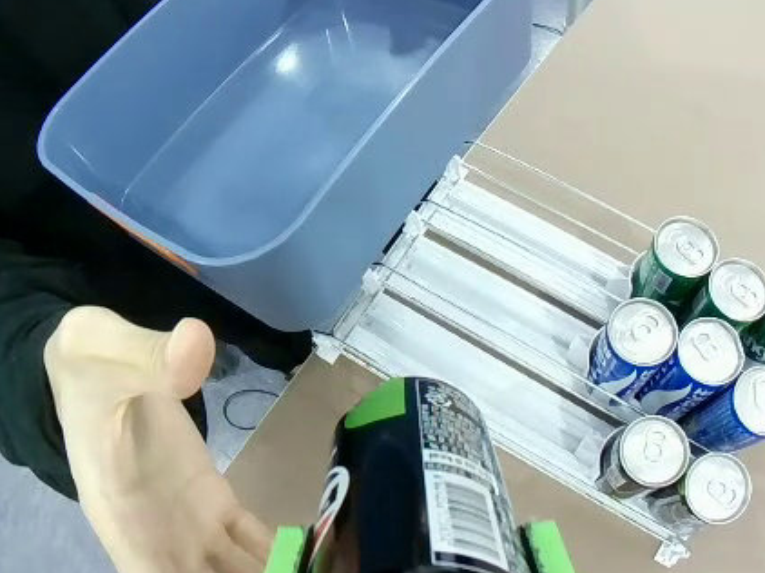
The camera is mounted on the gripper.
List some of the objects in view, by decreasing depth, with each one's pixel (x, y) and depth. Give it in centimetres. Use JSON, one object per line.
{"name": "white wire rack", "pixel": [499, 287], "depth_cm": 61.9}
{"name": "green soda can", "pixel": [682, 251], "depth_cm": 46.9}
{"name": "blue soda can", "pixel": [639, 336], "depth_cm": 45.4}
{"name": "blue soda can", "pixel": [707, 358], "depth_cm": 44.2}

